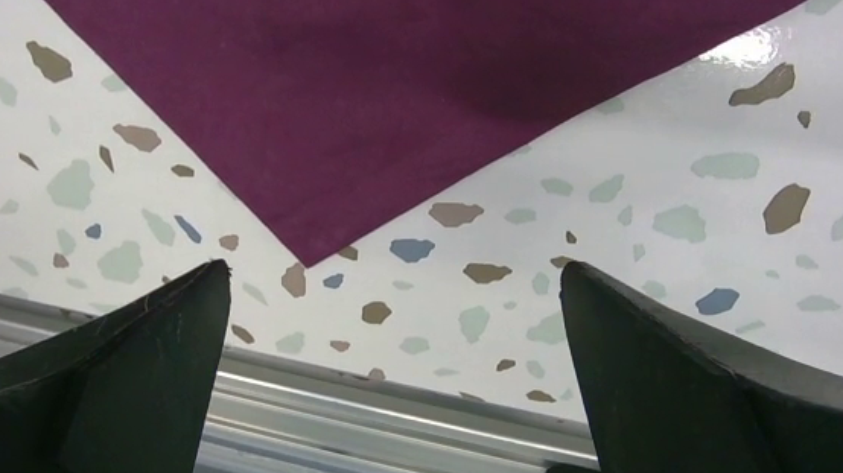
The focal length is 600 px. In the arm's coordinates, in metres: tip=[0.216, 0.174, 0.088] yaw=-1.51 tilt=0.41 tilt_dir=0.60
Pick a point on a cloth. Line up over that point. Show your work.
Cloth: pixel (355, 12)
Spot straight below the gripper: (445, 144)
Gap right in the picture ≈ -0.031 m
Gap up in the picture ≈ 0.046 m
Picture right, in the arm's axes = (cos(yaw), sin(yaw)) = (cos(-1.51), sin(-1.51)) = (0.061, -0.998)
Picture up, in the arm's axes = (-sin(yaw), cos(yaw)) = (0.998, 0.061)
Move = gap right × picture right + gap up × picture up = -0.031 × (0.061, -0.998) + 0.046 × (0.998, 0.061) = (0.044, 0.034) m
Target = tip + move = (0.216, 0.174) + (0.044, 0.034) = (0.260, 0.208) m
Length of the move = √(0.044² + 0.034²) = 0.056 m
Lined up to begin with (within 0.02 m)? 0.056 ≥ 0.02, so no
